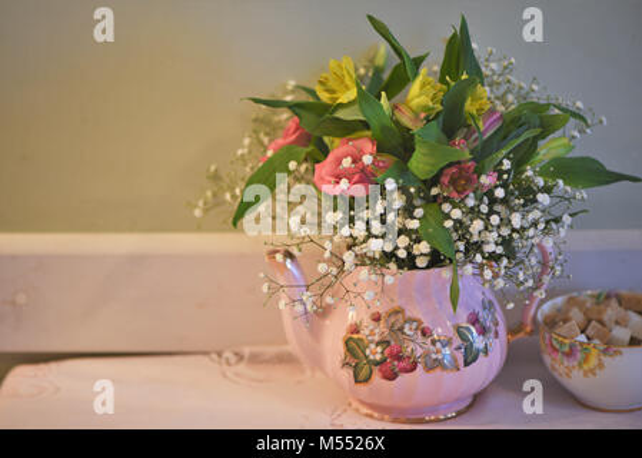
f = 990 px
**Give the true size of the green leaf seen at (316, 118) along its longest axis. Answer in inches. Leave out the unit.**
3.8

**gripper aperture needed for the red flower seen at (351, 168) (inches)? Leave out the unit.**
2.2

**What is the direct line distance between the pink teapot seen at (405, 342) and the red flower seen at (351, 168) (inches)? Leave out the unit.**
5.6

